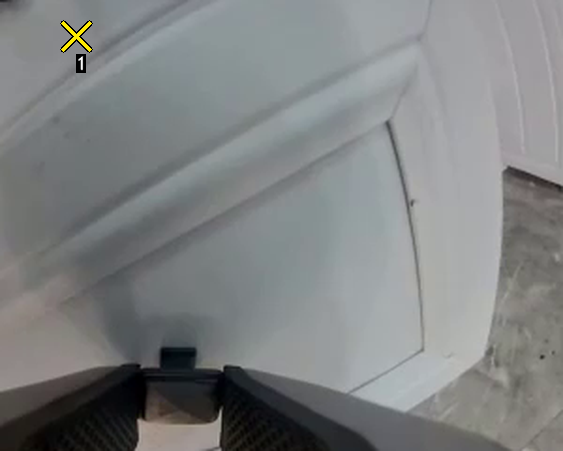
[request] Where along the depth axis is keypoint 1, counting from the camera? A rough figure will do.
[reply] 0.13 m.
